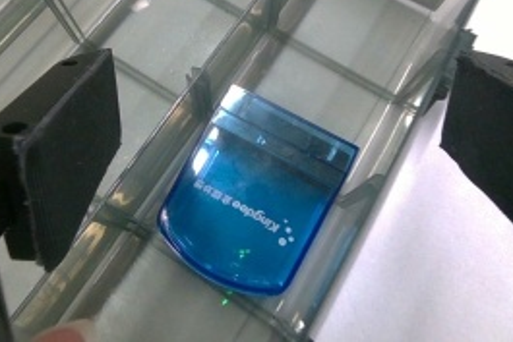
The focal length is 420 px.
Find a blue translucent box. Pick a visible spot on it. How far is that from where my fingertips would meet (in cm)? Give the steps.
Where the fingertips would meet: pixel (274, 92), depth ≈ 10.8 cm
Blue translucent box: pixel (266, 171), depth ≈ 14.4 cm
Ahead = object depth - fingertip depth = 14.4 - 10.8 = 3.6 cm
Right of the fingertips ≈ -0.1 cm
Down from the fingertips ≈ 2.5 cm
Distance = √(ahead² + right² + down²) = √(3.6² + (-0.1)² + 2.5²) = 4.4 cm
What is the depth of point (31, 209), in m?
0.070
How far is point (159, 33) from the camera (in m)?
0.179
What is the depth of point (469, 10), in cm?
14.7
